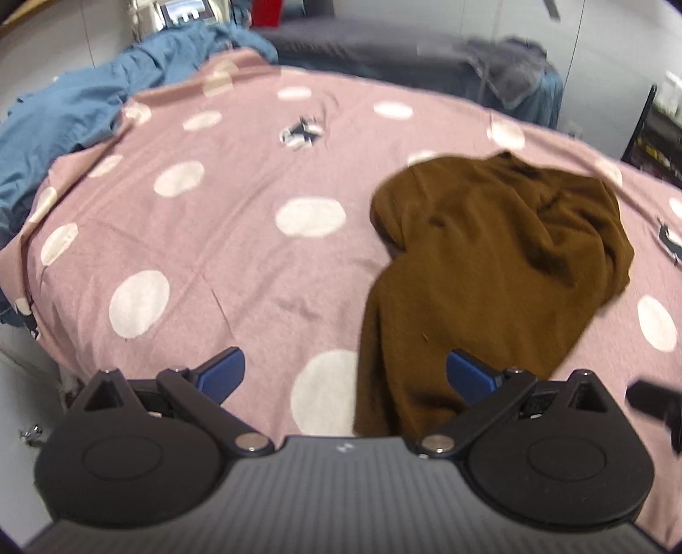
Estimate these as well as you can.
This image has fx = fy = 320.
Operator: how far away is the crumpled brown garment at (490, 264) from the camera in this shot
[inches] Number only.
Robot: 9.1
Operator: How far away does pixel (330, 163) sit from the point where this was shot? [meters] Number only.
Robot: 0.371
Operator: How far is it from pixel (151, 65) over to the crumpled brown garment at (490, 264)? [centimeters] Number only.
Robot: 79.9
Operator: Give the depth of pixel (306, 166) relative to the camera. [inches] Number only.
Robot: 14.4
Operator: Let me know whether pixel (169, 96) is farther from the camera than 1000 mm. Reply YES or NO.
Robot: NO
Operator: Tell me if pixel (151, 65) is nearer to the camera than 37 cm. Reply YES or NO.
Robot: NO
